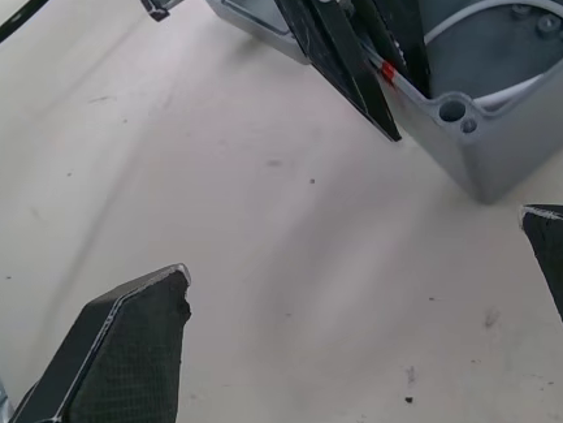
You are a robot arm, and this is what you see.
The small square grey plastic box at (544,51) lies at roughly 17.3cm from the camera.
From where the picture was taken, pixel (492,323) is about 14.6cm away.
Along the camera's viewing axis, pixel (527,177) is 15.9cm out.
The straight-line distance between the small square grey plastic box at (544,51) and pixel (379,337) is 11.6cm.
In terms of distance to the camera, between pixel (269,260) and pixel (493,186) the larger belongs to pixel (269,260).
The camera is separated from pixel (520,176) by 15.6cm.
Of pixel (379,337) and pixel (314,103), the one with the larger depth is pixel (314,103).
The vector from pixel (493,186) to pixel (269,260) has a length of 7.8cm.
